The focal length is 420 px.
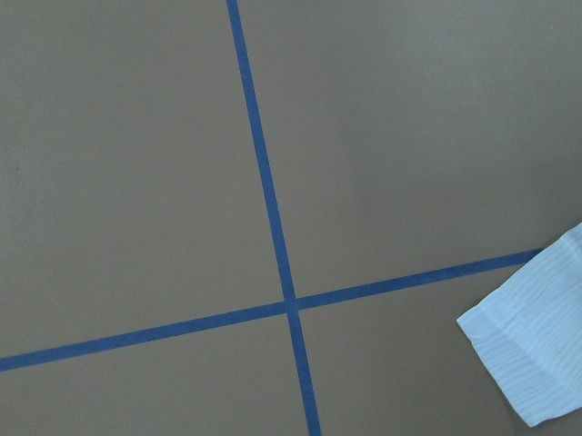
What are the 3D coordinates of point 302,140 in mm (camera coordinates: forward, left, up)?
(389, -10, 74)

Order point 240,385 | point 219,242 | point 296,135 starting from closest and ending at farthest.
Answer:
point 240,385
point 219,242
point 296,135

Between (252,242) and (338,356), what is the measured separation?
4.73 inches

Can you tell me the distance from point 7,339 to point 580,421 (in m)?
0.476

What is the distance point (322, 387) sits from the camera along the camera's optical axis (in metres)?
0.345

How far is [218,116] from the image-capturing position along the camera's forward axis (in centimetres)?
38.9

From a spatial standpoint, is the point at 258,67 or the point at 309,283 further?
the point at 258,67

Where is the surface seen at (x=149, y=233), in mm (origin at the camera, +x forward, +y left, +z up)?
(362, 121, -11)

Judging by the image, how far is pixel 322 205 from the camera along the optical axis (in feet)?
1.239

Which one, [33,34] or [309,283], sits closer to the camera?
[309,283]

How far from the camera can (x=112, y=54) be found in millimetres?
395

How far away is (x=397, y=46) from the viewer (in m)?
0.417

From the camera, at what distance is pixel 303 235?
37.1cm

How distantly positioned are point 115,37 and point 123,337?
0.275 meters

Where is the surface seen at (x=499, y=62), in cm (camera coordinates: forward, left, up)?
(42.1, -20.8, 15.8)

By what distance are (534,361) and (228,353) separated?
0.844 feet

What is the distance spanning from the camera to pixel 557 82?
421mm

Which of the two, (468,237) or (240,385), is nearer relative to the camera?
(240,385)

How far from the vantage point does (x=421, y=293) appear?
1.203 feet

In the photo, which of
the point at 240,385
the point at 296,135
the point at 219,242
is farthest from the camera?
the point at 296,135

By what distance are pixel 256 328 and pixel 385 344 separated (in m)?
0.108

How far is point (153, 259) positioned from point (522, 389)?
0.328 m

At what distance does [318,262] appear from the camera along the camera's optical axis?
0.367m
